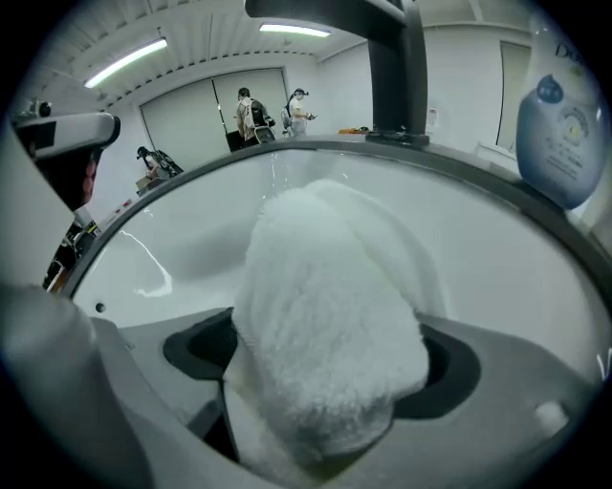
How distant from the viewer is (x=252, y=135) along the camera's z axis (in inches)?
69.72

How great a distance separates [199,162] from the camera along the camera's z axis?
273.4cm

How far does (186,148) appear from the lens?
2.404m

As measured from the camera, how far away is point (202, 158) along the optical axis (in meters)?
2.721

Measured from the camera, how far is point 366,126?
2.682 metres
